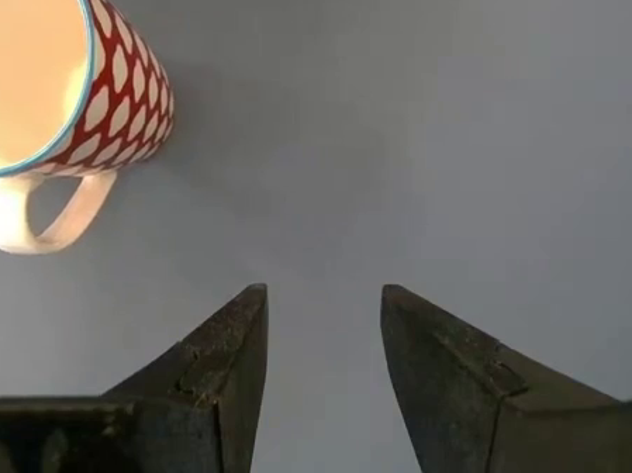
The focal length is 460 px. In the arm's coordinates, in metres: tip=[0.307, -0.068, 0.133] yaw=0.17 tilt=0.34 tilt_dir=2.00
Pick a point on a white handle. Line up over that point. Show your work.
White handle: pixel (3, 207)
Where the gripper would land: (327, 257)
Offset right in the picture ≈ -0.115 m
Offset up in the picture ≈ 0.024 m
Picture right, in the arm's axes = (cos(yaw), sin(yaw)) = (cos(0.17), sin(0.17)) = (0.986, 0.169)
Picture up, in the arm's axes = (-sin(yaw), cos(yaw)) = (-0.169, 0.986)
Move = offset right * picture right + offset up * picture up = -0.115 * (0.986, 0.169) + 0.024 * (-0.169, 0.986) = (-0.117, 0.004) m
New position = tip + move = (0.307, -0.068) + (-0.117, 0.004) = (0.190, -0.064) m
Length of the move = sqrt((-0.117)^2 + 0.004^2) = 0.117 m
Lined up already (within 0.02 m)? 0.117 >= 0.02, so no
